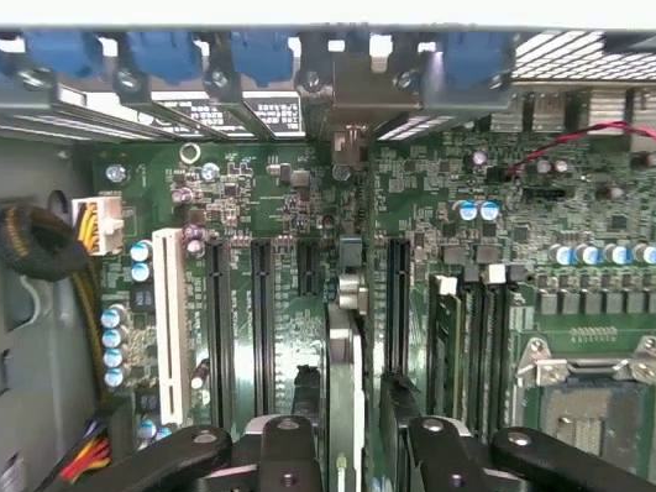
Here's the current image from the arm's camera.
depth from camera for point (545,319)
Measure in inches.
9 inches
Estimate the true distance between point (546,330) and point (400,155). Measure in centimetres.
11 centimetres
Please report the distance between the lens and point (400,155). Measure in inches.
9 inches
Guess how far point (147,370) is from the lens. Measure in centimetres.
23 centimetres
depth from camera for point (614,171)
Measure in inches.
9 inches
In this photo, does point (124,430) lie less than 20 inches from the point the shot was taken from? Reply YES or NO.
YES
